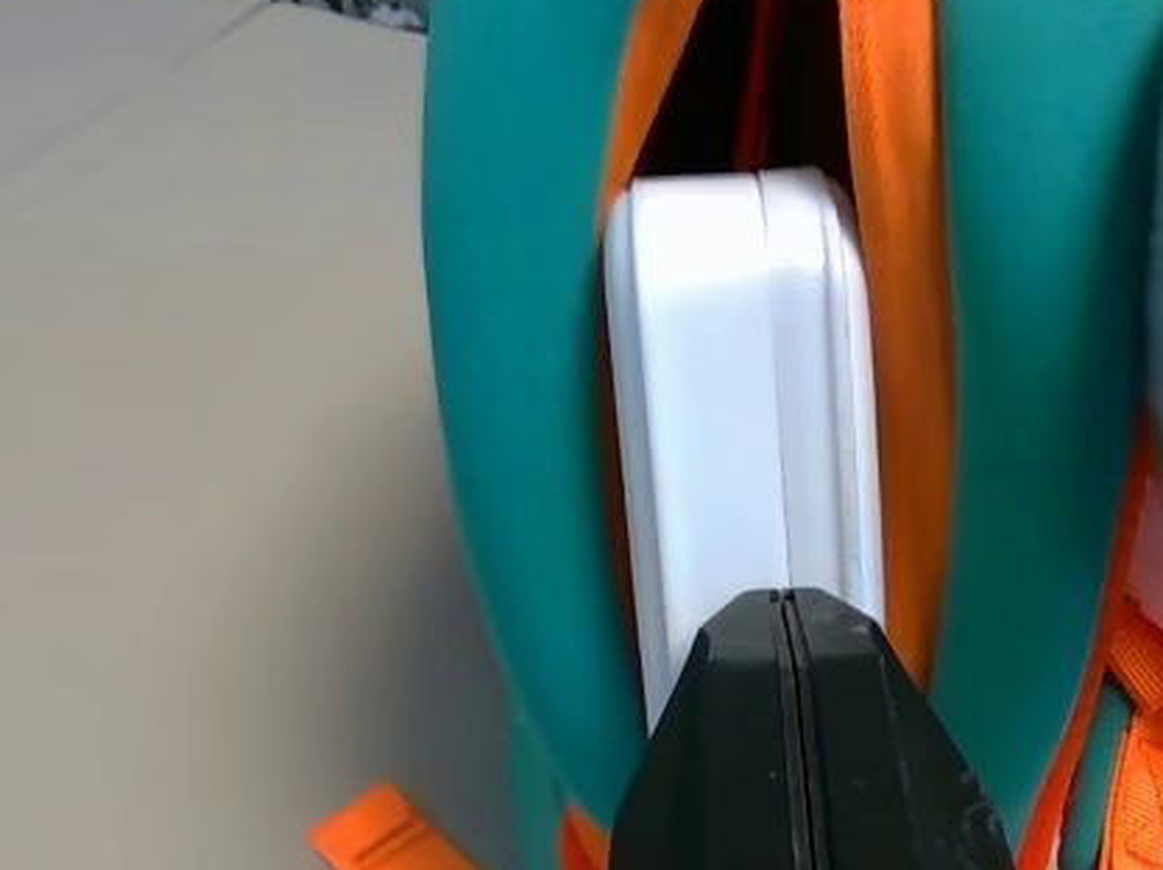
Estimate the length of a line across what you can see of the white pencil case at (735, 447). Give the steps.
Physical size ≈ 2.6 cm
Edges: (623, 458), (873, 434)
Apparent size = √((873 − 623)² + (458 − 434)²) = 251 px
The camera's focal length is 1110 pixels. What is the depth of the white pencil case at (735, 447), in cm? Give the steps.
Depth = focal length × physical size / apparent size = 1110 × 2.6 / 251 = 11.5 cm
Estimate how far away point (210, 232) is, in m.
0.453
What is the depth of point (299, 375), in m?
0.394
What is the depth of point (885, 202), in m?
0.114
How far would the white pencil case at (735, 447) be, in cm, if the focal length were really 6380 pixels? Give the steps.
Depth = focal length × physical size / apparent size = 6380 × 2.6 / 251 = 66.1 cm
